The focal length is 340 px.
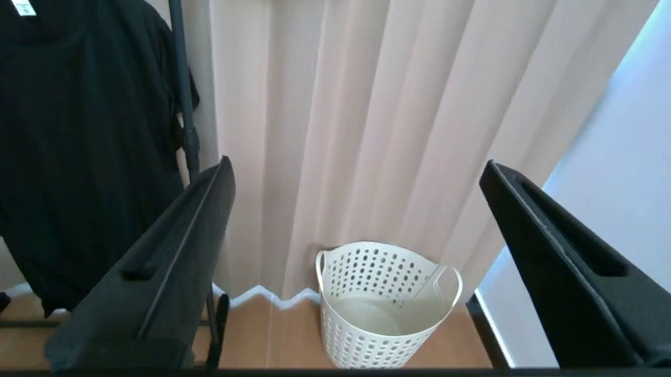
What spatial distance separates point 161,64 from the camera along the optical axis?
27.18 inches

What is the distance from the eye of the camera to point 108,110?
665 millimetres

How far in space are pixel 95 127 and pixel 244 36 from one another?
0.356m

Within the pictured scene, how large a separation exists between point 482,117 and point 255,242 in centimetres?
83.7

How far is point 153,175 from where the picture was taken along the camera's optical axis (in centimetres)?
79.9

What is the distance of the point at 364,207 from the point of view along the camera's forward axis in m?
1.117

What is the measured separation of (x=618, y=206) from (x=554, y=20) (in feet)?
1.532

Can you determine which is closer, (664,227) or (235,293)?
(664,227)

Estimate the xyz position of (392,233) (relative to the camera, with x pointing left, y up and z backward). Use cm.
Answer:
(-21.0, -14.9, -119.5)

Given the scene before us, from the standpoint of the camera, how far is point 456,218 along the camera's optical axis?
1.113 m

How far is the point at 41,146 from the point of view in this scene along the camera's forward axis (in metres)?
0.594

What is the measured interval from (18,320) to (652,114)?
1924mm

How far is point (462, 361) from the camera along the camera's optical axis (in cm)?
129.3

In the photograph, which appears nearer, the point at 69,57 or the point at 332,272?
the point at 69,57

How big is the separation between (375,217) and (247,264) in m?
0.516

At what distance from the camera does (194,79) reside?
2.536 ft

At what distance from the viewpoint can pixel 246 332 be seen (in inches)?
49.07

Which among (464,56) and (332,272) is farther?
(332,272)

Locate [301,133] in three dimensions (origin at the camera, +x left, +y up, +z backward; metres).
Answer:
(0.081, 0.147, -0.872)

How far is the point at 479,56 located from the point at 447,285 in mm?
718

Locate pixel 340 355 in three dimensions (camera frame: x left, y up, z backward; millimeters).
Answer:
(-24, -544, -1114)
